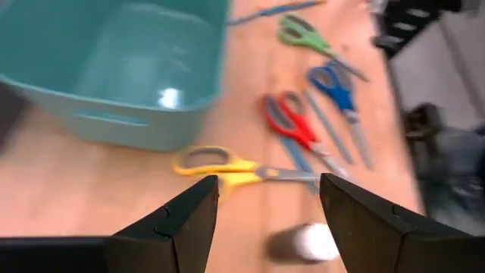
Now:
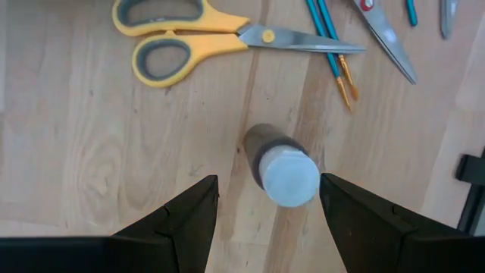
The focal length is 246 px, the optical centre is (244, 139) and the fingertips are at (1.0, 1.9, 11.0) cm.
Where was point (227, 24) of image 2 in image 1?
[247, 166]
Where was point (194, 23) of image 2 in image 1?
[226, 166]
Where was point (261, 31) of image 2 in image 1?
[268, 169]
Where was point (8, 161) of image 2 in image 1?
out of view
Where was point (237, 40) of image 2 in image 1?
[254, 175]
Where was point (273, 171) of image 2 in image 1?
[307, 241]
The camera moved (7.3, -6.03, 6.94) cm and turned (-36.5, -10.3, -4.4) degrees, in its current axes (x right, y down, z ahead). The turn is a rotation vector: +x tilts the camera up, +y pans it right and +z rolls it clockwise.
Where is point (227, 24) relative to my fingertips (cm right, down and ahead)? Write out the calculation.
Match in image 1: (247, 166)
Lens distortion: small
With the camera's turn undone = (247, 166) rotated by (36.5, 10.3, 4.4) degrees = (302, -4)
Disparity in x = 302 - 227 = 75 px
Pixels from centre = 302 - 244 = 58 px
Depth = (focal length * move right - pixels from centre * move ahead) / disparity = (246 * 7.3 - 58 * 6.94) / 75 = (1795.8 - 402.52) / 75 = 1393.28 / 75 = 18.6 cm
Right of the camera = (x - centre x) * depth / focal length = (227 - 244) * 18.6 / 246 = -1.3 cm
Down from the camera = (y - centre y) * depth / focal length = (24 - 139) * 18.6 / 246 = -8.7 cm
From the fingertips = (right, down, depth) - fingertips = (-1.3, -8.7, 18.6) - (1.0, 1.9, 11.0) = (-2.3, -10.6, 7.6) cm
Between the fingers? no
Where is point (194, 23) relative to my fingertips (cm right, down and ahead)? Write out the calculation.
Match in image 1: (226, 166)
Lens distortion: small
With the camera's turn undone = (226, 166) rotated by (36.5, 10.3, 4.4) degrees = (277, -5)
Disparity in x = 277 - 194 = 83 px
Pixels from centre = 277 - 244 = 33 px
Depth = (focal length * move right - pixels from centre * move ahead) / disparity = (246 * 7.3 - 33 * 6.94) / 83 = (1795.8 - 229.02) / 83 = 1566.78 / 83 = 18.9 cm
Right of the camera = (x - centre x) * depth / focal length = (194 - 244) * 18.9 / 246 = -3.8 cm
Down from the camera = (y - centre y) * depth / focal length = (23 - 139) * 18.9 / 246 = -8.9 cm
From the fingertips = (right, down, depth) - fingertips = (-3.8, -8.9, 18.9) - (1.0, 1.9, 11.0) = (-4.8, -10.8, 7.9) cm
Between the fingers? no
